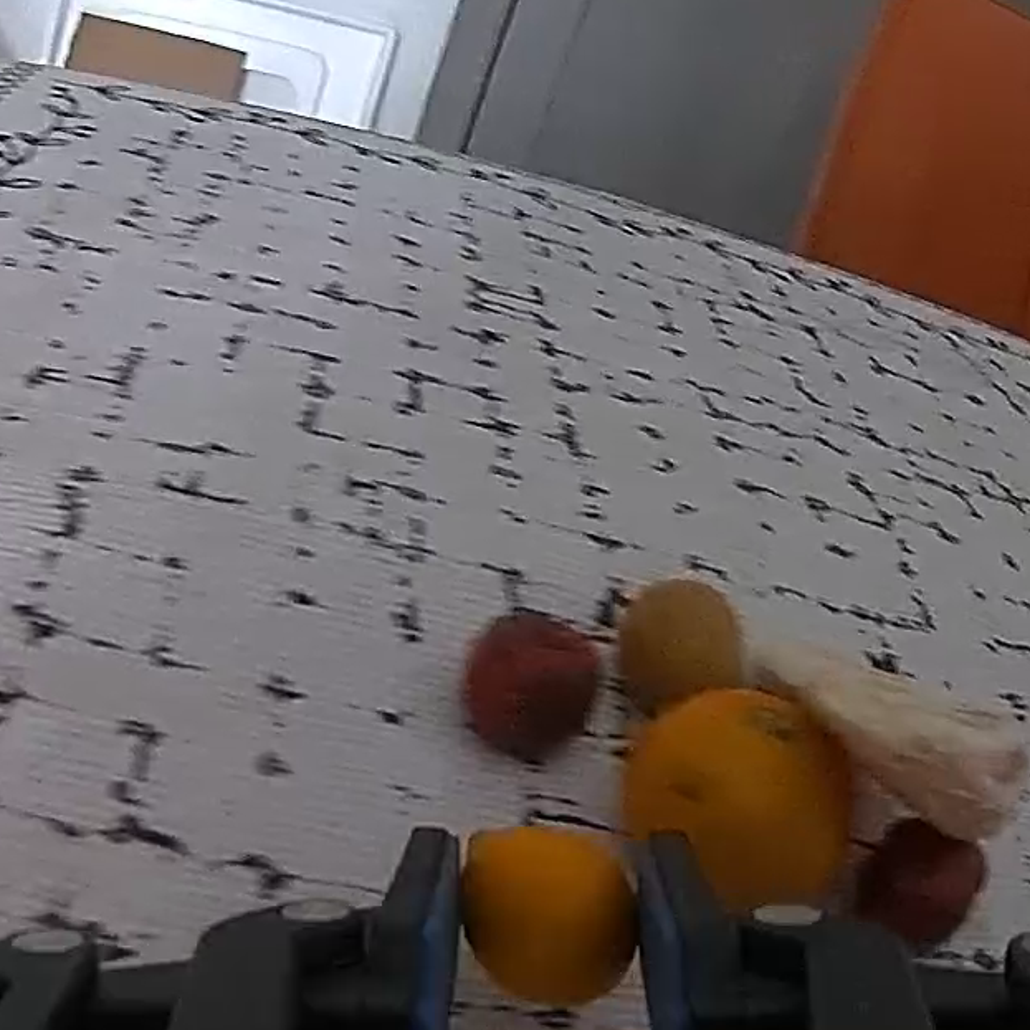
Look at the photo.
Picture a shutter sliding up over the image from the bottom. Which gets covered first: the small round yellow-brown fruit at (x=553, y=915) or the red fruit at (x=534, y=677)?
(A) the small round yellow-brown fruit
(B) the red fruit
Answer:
A
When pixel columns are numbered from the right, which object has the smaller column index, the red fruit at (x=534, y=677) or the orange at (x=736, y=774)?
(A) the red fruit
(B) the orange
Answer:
B
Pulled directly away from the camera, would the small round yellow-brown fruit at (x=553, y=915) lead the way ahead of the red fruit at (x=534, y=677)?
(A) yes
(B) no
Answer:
B
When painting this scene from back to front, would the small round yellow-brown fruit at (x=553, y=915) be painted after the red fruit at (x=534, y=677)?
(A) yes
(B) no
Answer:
A
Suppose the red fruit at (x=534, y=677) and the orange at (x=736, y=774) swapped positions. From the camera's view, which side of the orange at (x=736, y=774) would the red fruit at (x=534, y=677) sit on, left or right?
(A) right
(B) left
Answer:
A
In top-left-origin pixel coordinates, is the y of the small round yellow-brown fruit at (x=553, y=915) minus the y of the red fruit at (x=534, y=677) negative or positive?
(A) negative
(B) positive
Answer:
B
